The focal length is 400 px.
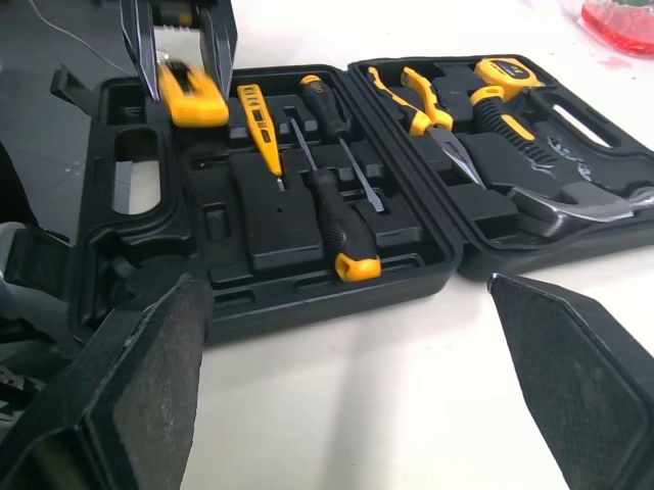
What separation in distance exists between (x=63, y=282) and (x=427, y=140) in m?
0.244

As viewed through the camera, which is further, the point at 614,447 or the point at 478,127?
the point at 478,127

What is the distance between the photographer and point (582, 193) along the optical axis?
0.268m

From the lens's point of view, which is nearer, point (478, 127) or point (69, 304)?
point (69, 304)

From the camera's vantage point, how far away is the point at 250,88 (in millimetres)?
325

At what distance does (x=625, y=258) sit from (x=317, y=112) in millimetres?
241

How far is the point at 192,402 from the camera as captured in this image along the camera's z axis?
0.084 meters

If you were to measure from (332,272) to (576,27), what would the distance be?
607 millimetres

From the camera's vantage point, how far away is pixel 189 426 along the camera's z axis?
0.080 m

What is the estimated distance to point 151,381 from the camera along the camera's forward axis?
0.064 m

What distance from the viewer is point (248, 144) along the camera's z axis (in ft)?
0.949

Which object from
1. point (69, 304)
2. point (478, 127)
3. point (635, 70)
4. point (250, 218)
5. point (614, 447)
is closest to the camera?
point (614, 447)

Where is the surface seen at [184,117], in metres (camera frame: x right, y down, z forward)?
(-0.081, -0.073, 0.230)

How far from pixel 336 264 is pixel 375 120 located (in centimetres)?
13.4

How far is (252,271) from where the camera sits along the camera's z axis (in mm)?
217

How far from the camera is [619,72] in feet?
1.596

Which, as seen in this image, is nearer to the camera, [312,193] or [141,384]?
[141,384]

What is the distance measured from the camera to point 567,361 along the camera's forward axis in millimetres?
70

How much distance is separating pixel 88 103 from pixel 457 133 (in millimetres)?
278

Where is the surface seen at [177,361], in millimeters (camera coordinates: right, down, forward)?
(-28, 22, 75)

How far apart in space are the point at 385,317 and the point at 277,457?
89mm

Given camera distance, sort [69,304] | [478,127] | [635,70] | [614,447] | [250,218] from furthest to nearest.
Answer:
[635,70] → [478,127] → [250,218] → [69,304] → [614,447]

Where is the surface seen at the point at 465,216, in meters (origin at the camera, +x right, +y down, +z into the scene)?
(0.082, -0.017, 0.236)
